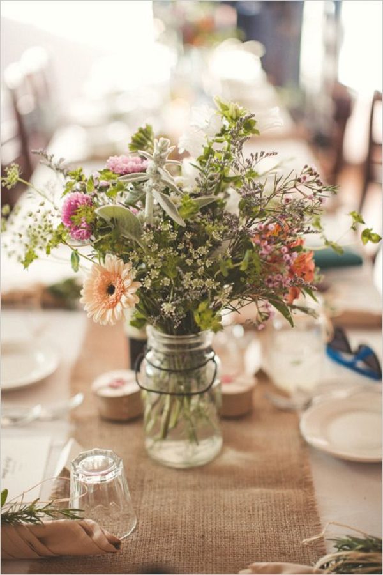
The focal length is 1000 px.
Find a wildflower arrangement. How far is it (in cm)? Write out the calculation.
Location: (184, 227)
Endpoints: (18, 230), (370, 230)
Apparent size = 370 - 18 = 352 px
Actual size: about 38.1 cm
Distance from the camera = focal length * actual size / apparent size = 1000 * 38.1 / 352 = 108.2 cm
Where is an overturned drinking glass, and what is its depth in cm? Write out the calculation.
Location: (103, 490)
Endpoints: (83, 451), (124, 536)
Apparent size = sqrt((124 - 83)^2 + (536 - 451)^2) = 94 px
Actual size: about 10.3 cm
Distance from the camera = focal length * actual size / apparent size = 1000 * 10.3 / 94 = 109.6 cm
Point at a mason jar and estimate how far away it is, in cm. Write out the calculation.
Location: (181, 399)
Endpoints: (177, 337), (185, 467)
Apparent size = sqrt((185 - 177)^2 + (467 - 337)^2) = 130 px
Actual size: about 15.6 cm
Distance from the camera = focal length * actual size / apparent size = 1000 * 15.6 / 130 = 120.0 cm
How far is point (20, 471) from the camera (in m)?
1.203
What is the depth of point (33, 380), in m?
1.399
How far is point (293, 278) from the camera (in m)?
1.086
